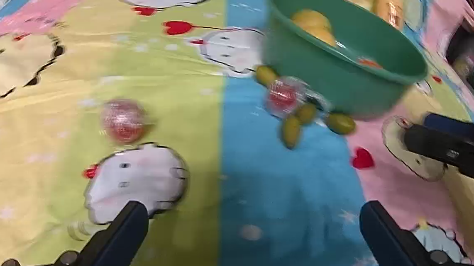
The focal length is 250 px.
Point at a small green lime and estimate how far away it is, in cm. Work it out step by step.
Pixel: (338, 122)
Endpoints: (325, 119), (355, 128)
Size in the image = √((355 - 325)² + (128 - 119)²) = 31 px
Physical size ≈ 3.0 cm
Distance = focal length × physical size / size in the image = 250 × 3.0 / 31 = 24.2 cm
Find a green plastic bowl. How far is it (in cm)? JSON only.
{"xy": [359, 90], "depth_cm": 20.9}
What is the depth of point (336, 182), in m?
0.196
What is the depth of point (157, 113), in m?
0.198
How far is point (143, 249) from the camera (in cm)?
12.5
